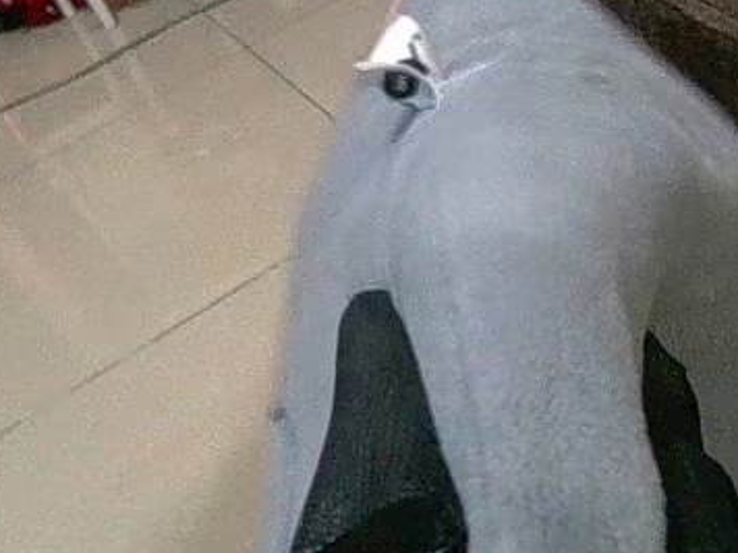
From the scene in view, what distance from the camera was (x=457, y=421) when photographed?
0.06 m

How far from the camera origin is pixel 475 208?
7.1cm

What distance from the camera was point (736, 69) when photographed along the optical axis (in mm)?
237

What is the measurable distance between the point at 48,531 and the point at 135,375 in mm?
162

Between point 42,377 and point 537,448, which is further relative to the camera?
point 42,377

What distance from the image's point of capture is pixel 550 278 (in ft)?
0.21

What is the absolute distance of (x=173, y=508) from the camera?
701 mm

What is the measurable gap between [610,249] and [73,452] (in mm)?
802

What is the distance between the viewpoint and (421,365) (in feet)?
0.21

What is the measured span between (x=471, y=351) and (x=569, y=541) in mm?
15

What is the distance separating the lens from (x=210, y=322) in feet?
2.80

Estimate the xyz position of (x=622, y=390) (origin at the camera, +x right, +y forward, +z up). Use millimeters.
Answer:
(19, 61, -8)

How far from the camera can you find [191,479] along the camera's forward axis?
0.71m

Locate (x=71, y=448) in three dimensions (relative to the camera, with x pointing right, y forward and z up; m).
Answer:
(-0.274, 0.803, -0.160)

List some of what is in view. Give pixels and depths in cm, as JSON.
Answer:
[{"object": "grey pillow", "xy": [560, 322], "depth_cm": 6.3}]

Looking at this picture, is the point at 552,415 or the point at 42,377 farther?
the point at 42,377
